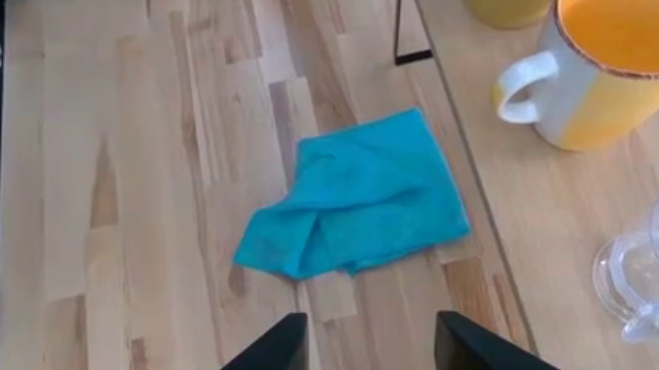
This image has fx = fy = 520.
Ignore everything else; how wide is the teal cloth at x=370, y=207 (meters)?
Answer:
0.145
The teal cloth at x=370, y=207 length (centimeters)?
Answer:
21.5
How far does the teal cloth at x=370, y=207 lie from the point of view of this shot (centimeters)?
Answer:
51.3
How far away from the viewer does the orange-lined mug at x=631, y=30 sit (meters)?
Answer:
0.311
